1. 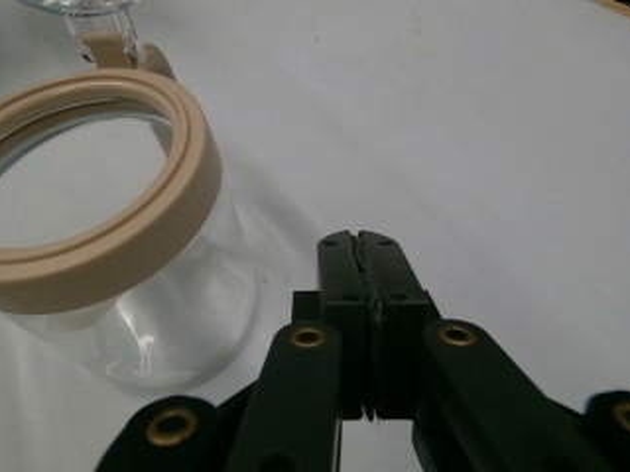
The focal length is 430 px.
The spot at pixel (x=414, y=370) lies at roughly 3.0 in from the camera.
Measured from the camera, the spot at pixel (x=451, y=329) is 2.8 in away.
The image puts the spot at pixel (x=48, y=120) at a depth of 5.4 in.
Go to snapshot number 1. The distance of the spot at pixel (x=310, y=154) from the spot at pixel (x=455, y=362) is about 7.6 in.
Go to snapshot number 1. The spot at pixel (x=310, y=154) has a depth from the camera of 9.6 in.
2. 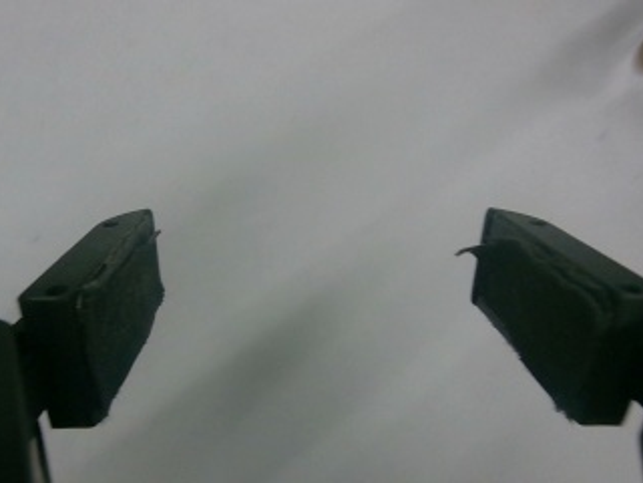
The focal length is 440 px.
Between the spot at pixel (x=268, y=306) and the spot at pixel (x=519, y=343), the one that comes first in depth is the spot at pixel (x=519, y=343).
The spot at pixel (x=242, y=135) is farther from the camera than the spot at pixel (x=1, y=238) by 1.5 in.
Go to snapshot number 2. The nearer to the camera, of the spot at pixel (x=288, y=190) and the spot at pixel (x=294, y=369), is the spot at pixel (x=294, y=369).
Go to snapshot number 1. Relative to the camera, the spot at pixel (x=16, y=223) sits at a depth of 8.9 in.
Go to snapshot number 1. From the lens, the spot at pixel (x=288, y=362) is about 2.6 in away.
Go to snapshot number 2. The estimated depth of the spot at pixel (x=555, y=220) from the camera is 8.1 in.
